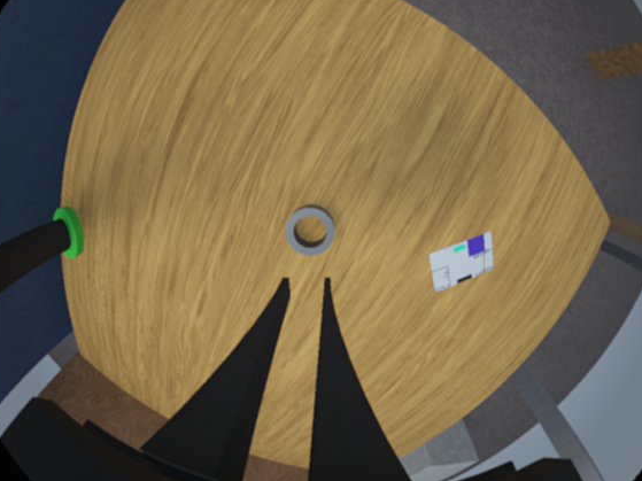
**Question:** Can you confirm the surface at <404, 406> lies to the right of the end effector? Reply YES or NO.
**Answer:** YES

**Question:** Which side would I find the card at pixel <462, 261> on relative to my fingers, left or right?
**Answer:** right

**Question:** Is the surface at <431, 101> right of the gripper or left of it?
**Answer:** right

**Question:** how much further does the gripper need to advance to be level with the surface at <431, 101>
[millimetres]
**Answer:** about 129 millimetres

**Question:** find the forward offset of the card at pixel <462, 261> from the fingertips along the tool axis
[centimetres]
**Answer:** about 12.9 centimetres

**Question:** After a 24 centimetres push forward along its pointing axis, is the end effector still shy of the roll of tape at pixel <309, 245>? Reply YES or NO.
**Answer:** NO

